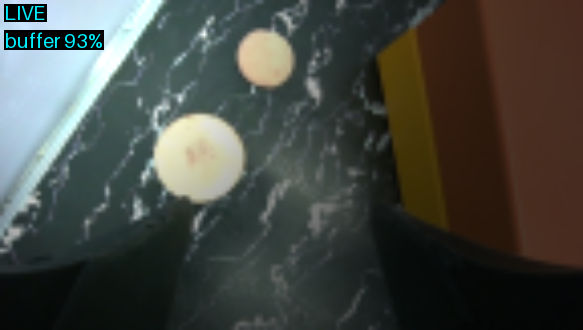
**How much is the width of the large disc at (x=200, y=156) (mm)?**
~87 mm

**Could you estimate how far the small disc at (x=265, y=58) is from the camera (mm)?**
~303 mm

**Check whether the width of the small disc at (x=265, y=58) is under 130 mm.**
Yes

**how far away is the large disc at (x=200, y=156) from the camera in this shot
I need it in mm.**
~294 mm

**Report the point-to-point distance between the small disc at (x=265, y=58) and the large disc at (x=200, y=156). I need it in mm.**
~119 mm

